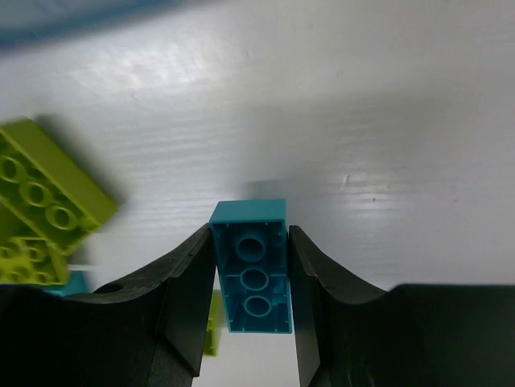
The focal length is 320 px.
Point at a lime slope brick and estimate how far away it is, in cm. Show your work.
Location: (45, 189)
Edge pixels: (14, 213), (69, 158)
Apparent span = √((69 − 14)² + (213 − 158)²) = 78 px
Physical span ≈ 3.8 cm
Depth = focal length × physical span / apparent span = 320 × 3.8 / 78 = 15.6 cm
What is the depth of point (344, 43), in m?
0.14
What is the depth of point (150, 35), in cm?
14.0
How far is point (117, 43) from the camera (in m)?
0.14
